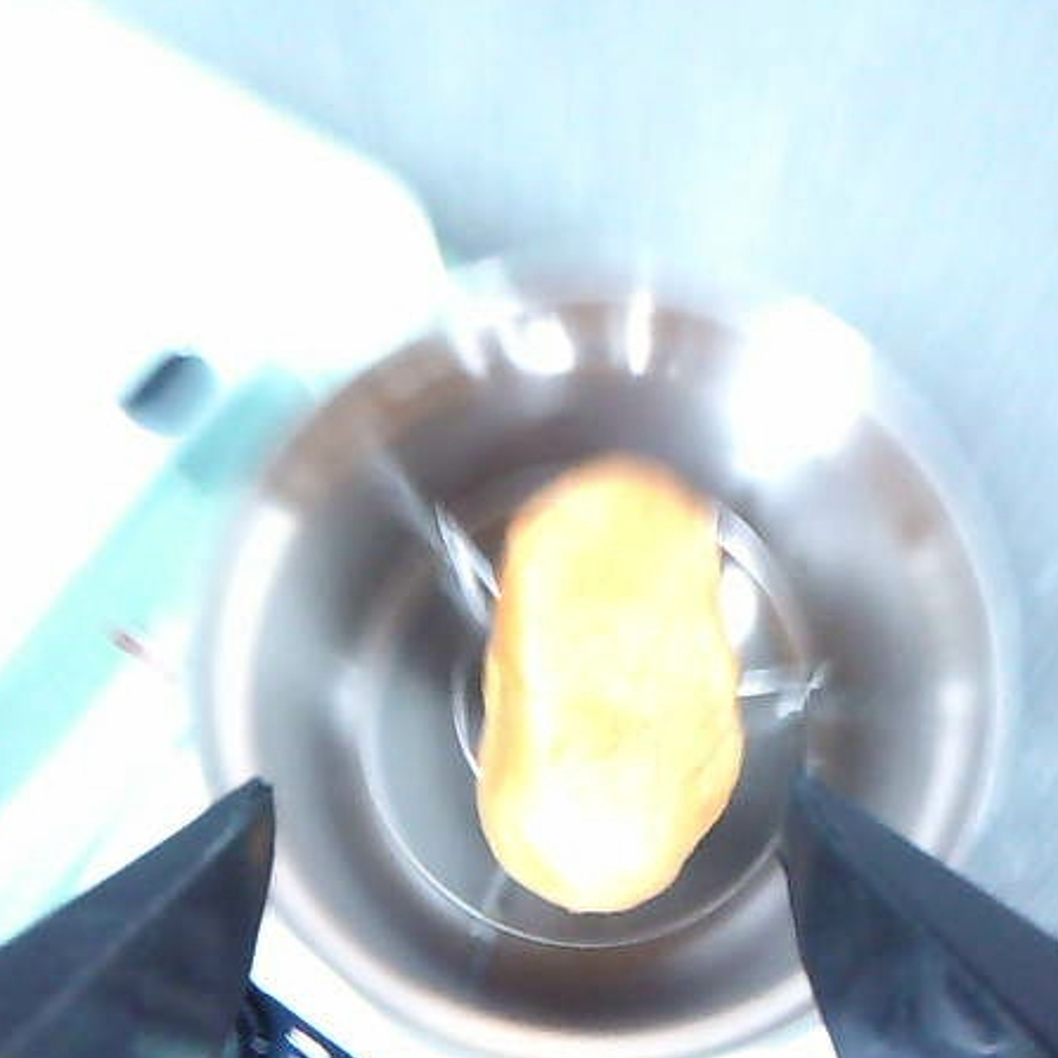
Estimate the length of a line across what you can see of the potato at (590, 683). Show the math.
True size: about 4.9 cm
Edges: (483, 677), (733, 692)
Size in the image = sqrt((733 - 483)^2 + (692 - 677)^2) = 250 px
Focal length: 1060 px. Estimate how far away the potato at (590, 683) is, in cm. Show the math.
Depth = focal length * true size / size in the image = 1060 * 4.9 / 250 = 20.8 cm
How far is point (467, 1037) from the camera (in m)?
0.186
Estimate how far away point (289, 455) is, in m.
0.223
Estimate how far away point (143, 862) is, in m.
0.100
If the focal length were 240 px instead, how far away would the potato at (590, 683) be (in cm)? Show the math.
Depth = focal length * true size / size in the image = 240 * 4.9 / 250 = 4.7 cm
